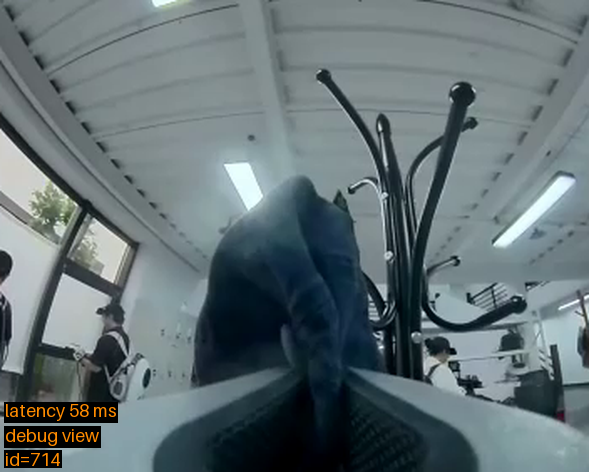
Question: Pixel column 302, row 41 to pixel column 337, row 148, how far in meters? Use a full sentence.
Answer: The Euclidean distance from pixel column 302, row 41 to pixel column 337, row 148 measures 0.83m.

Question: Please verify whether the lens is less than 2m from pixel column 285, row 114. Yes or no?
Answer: yes

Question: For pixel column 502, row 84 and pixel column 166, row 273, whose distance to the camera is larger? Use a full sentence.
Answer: For pixel column 502, row 84 versus pixel column 166, row 273, the deeper object is pixel column 166, row 273.

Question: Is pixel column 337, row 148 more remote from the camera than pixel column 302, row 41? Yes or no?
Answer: yes

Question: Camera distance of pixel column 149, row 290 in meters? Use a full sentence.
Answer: By my estimate, pixel column 149, row 290 is 2.98m from the camera.

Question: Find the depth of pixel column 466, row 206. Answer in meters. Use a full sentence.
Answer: The depth of pixel column 466, row 206 is 2.21m.

